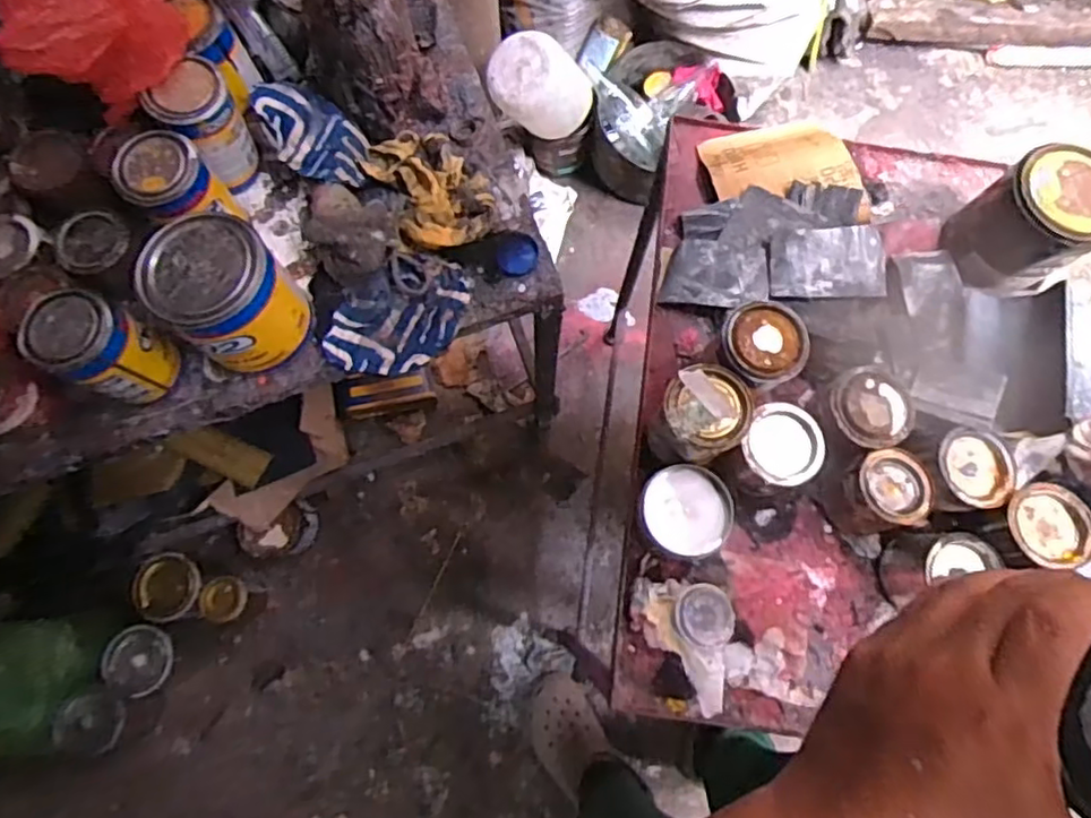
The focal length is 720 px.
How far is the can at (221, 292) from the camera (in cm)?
65.0
